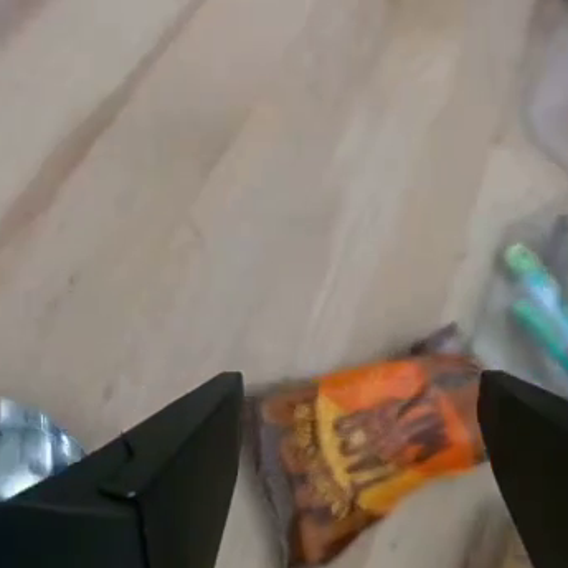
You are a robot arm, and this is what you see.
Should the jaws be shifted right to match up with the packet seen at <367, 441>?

Yes.

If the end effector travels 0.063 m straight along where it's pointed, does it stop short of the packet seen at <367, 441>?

Yes.

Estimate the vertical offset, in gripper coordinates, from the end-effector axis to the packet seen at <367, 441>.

Down: 0.077 m.

